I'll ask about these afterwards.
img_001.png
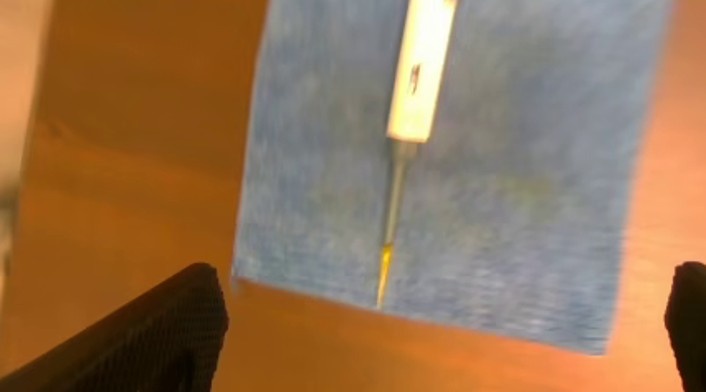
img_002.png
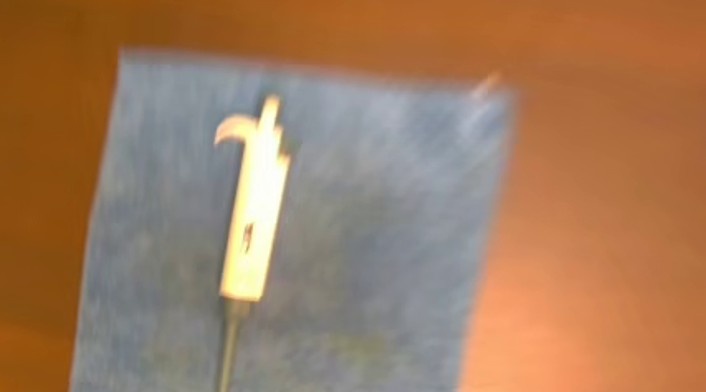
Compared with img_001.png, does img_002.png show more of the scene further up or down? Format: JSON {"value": "up"}
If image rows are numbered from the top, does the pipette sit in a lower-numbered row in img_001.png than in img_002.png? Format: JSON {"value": "yes"}
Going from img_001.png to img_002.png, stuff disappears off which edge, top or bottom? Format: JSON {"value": "bottom"}
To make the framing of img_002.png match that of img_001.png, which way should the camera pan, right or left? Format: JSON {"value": "left"}
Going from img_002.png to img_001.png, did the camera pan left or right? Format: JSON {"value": "left"}
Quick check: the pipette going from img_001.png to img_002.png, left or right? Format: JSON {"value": "left"}
